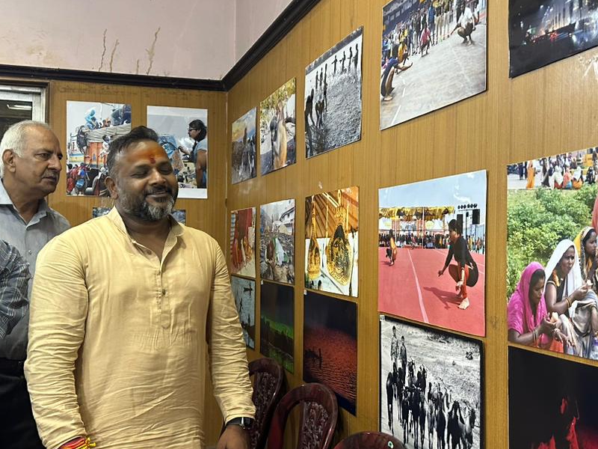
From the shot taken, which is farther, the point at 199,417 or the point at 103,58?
the point at 103,58

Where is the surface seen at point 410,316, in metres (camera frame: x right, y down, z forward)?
(0.29, 0.25, 1.60)

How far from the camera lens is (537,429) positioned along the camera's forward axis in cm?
115

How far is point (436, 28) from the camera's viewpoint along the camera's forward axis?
1.49 m

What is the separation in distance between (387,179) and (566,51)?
0.69m

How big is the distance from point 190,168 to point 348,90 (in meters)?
1.85

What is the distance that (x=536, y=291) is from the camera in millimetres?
1154

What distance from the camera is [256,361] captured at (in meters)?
2.61

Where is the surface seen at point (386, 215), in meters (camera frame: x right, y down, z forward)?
(0.25, -0.02, 1.72)

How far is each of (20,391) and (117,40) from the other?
2191 millimetres

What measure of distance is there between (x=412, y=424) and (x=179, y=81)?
2.67 m

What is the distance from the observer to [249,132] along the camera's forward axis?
10.2ft

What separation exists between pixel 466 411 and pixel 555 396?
0.29m

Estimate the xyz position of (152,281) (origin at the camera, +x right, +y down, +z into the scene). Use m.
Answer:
(-0.41, 0.16, 1.60)

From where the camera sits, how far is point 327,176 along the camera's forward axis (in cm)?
212

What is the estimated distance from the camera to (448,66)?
4.72 ft

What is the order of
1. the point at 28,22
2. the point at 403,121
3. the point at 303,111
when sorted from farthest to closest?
the point at 28,22 > the point at 303,111 > the point at 403,121

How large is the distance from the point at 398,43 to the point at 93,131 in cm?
232

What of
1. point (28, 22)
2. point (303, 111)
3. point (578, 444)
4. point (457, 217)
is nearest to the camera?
point (578, 444)

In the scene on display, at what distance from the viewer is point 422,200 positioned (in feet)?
5.07

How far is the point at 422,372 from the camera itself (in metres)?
1.54

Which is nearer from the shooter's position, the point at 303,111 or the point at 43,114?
the point at 303,111

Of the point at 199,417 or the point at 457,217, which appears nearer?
the point at 457,217
